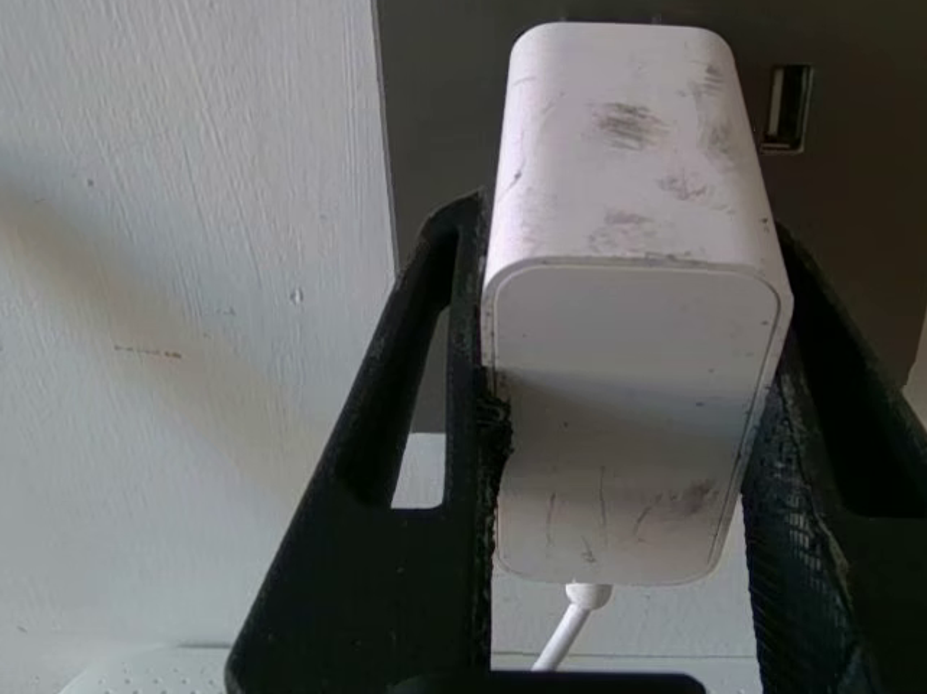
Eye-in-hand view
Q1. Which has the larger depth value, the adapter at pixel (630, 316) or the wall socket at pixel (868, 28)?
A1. the wall socket

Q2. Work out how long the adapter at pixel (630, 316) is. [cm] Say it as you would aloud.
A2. seven centimetres

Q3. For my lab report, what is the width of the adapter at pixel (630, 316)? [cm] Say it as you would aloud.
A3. three centimetres

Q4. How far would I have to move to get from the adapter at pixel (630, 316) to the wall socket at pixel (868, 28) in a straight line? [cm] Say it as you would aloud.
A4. six centimetres

